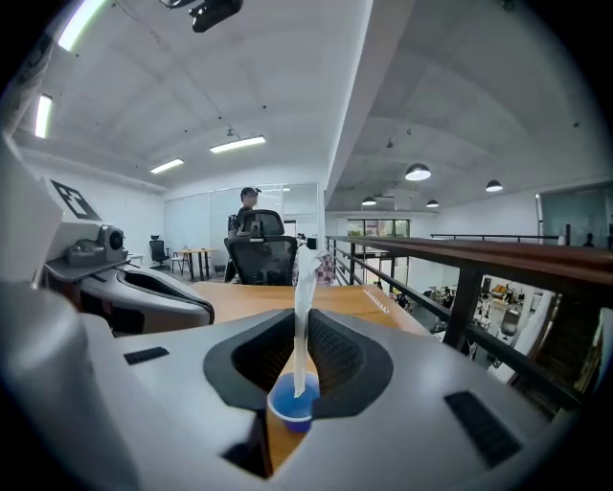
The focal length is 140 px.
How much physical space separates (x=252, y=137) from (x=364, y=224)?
197.80 inches

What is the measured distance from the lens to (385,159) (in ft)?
12.63

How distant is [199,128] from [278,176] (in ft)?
7.67

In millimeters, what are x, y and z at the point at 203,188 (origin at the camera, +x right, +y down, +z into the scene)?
(-3089, -1649, 3664)

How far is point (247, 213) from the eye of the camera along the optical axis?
3.259 ft

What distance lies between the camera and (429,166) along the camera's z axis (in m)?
3.75

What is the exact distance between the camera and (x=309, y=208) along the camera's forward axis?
400.2cm

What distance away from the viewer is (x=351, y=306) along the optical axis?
495 millimetres

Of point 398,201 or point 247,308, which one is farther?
point 398,201

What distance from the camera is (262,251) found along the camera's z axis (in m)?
1.02

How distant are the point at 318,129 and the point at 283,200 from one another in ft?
6.44

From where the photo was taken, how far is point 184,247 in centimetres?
373.0

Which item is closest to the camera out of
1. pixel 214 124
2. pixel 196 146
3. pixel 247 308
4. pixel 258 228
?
pixel 247 308

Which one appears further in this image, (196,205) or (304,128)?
(196,205)

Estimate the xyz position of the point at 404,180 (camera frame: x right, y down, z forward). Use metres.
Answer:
(4.112, -2.620, 5.110)

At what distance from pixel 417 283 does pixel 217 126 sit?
10.26 m

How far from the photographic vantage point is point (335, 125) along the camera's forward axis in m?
1.77
